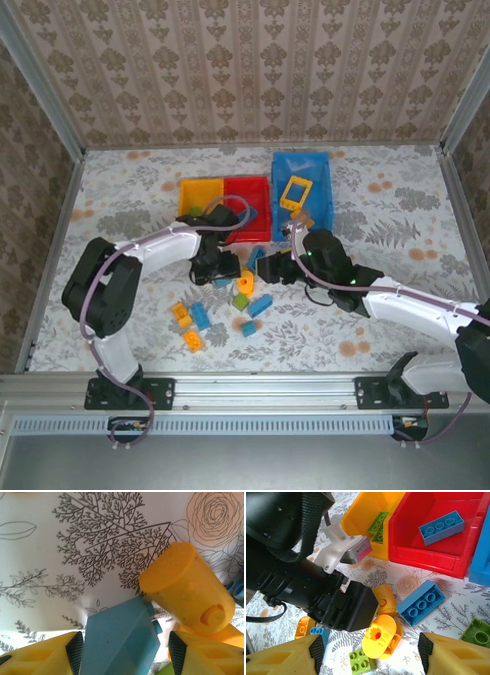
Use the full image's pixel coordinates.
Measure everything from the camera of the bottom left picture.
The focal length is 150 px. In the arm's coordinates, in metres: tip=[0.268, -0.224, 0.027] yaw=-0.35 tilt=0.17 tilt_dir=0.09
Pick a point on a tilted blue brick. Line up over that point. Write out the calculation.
Tilted blue brick: at (118, 644)
Where the gripper would land: (126, 638)
Offset right in the image ≈ -0.006 m
Offset up in the image ≈ 0.010 m (measured in the arm's xy plane; from this camera angle, the point appears below the landing spot)
Image right, in the arm's axes = (cos(yaw), sin(yaw)) = (cos(-0.35), sin(-0.35)) = (0.939, -0.343)
Image up, in the arm's axes = (-sin(yaw), cos(yaw)) = (0.343, 0.939)
Move = offset right * image right + offset up * image up = -0.006 * (0.939, -0.343) + 0.010 * (0.343, 0.939) = (-0.002, 0.011) m
Target = tip + move = (0.268, -0.224) + (-0.002, 0.011) = (0.266, -0.213) m
Distance to move = sqrt((-0.002)^2 + 0.011^2) = 0.011 m
Lined up already (within 0.02 m)? 0.011 < 0.02, so yes
